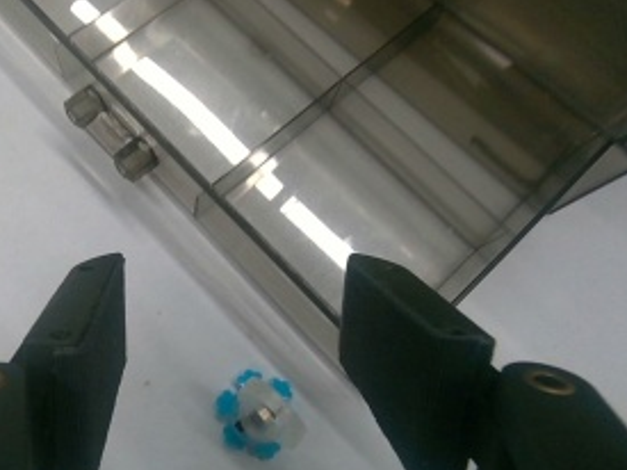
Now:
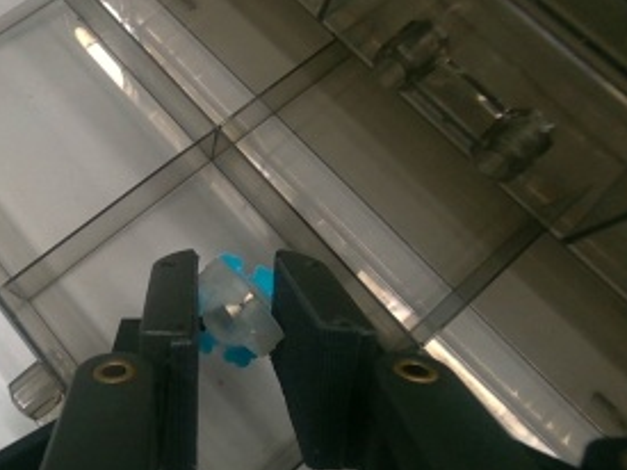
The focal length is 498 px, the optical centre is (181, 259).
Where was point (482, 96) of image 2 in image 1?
out of view
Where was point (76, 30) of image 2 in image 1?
out of view
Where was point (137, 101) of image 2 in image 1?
out of view
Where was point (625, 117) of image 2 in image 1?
out of view
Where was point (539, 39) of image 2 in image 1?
out of view
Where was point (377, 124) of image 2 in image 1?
out of view
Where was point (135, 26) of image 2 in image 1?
out of view
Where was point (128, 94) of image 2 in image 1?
out of view
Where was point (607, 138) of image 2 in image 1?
out of view
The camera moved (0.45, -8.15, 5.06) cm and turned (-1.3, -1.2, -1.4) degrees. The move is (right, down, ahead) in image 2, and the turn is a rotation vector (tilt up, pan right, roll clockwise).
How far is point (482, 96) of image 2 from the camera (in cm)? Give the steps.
In image 1: out of view, so can't triangulate
Estimated depth ≈ 9.3 cm
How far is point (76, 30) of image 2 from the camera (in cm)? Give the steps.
In image 1: out of view, so can't triangulate
Estimated depth ≈ 15.4 cm
